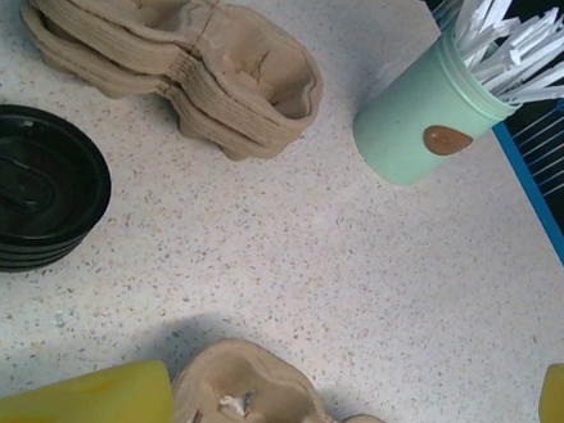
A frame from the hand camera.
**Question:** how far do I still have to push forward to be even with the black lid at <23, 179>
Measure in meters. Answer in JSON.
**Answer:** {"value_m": 0.194}

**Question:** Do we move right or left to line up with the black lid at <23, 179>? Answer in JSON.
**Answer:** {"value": "left"}

